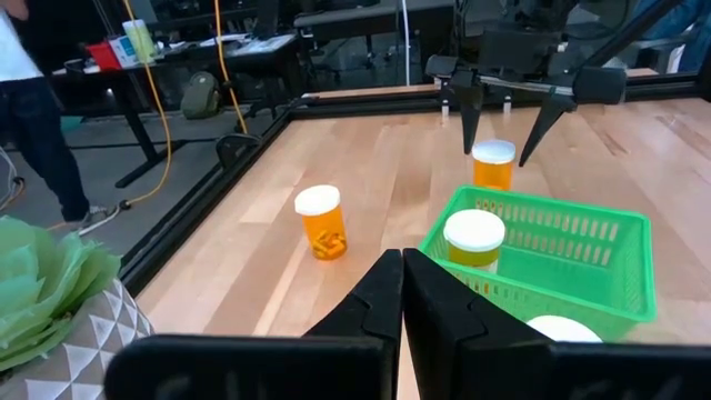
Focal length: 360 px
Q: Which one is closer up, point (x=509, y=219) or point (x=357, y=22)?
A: point (x=509, y=219)
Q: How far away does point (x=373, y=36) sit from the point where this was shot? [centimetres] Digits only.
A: 105.2
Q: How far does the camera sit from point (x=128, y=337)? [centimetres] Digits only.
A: 19.9
